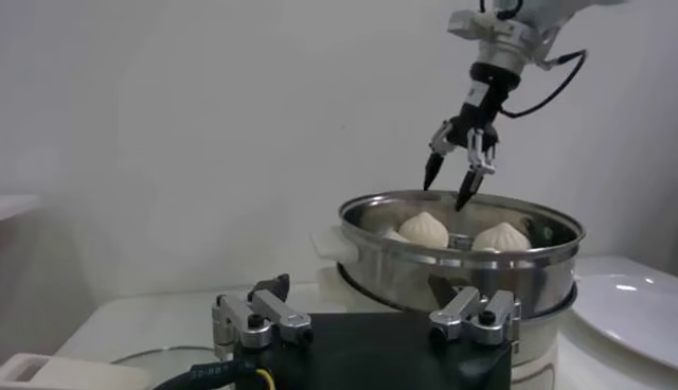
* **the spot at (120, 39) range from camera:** 23 inches.
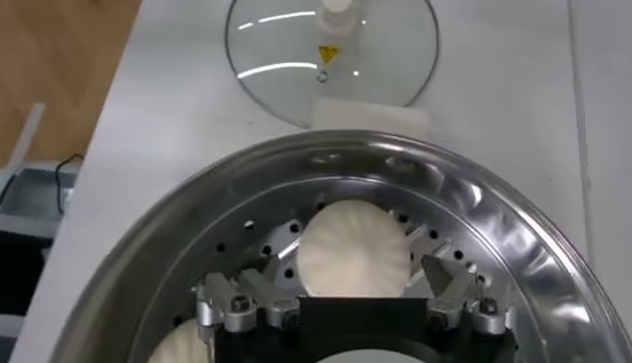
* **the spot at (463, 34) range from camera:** 20 inches.
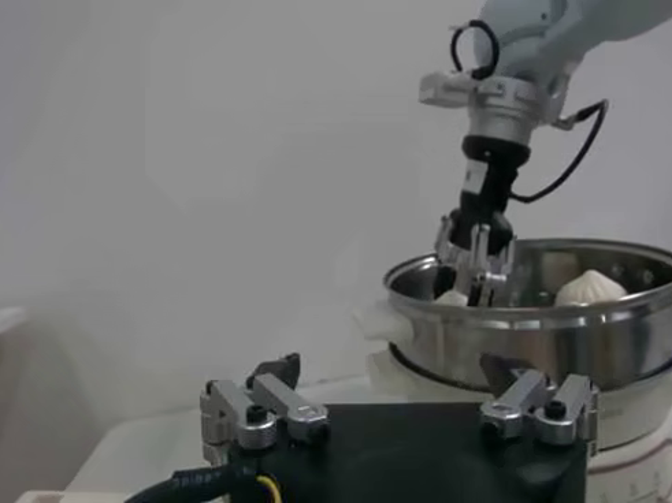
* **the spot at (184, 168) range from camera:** 27 inches.
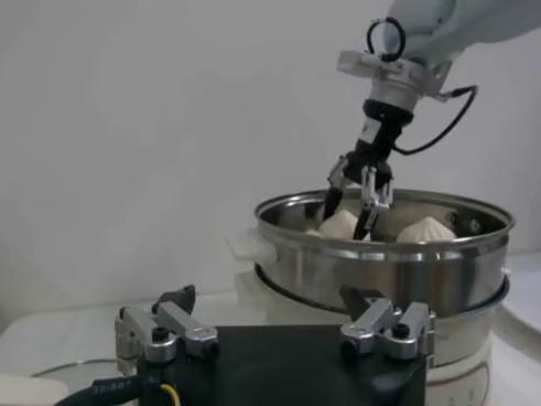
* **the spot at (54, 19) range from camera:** 22 inches.
